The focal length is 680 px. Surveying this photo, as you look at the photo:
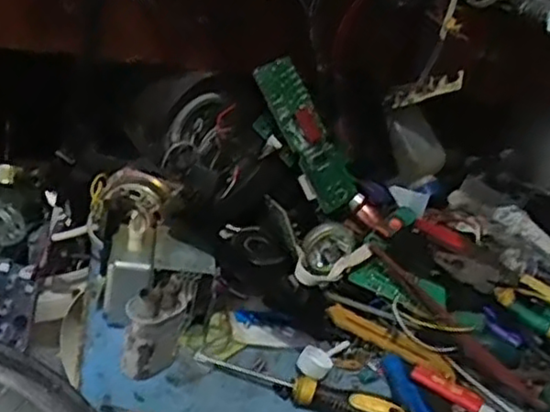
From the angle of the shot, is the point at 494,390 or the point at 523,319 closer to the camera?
the point at 494,390

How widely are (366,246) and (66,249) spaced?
15.95 inches

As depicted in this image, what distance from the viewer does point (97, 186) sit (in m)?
0.713

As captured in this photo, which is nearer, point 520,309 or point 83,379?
point 83,379

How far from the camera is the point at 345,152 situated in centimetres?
77.4

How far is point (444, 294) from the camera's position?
735 mm

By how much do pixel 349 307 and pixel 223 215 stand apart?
7.40 inches

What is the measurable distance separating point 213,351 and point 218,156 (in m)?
0.299

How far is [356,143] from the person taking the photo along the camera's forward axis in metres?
0.877

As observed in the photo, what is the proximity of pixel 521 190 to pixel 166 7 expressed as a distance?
0.514 meters

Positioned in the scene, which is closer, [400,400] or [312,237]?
[400,400]

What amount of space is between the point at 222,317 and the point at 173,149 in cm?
25.4

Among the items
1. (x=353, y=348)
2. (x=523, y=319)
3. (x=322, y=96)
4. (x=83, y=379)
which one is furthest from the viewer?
(x=322, y=96)

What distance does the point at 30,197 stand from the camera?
0.896 meters

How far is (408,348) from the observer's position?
68.6 cm

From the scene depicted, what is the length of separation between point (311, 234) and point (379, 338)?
12.8 centimetres

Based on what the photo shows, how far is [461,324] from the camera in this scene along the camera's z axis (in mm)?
695

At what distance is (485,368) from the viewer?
0.682 m

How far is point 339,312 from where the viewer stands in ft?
2.281

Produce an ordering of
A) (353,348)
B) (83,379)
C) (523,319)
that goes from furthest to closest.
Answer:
(523,319) > (353,348) > (83,379)

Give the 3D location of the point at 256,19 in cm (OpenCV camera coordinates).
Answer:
(-2.1, -20.8, 76.9)

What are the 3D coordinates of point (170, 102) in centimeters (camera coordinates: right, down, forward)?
(-12.6, -12.6, 82.9)

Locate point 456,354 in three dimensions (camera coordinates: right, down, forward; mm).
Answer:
(183, 150, 689)
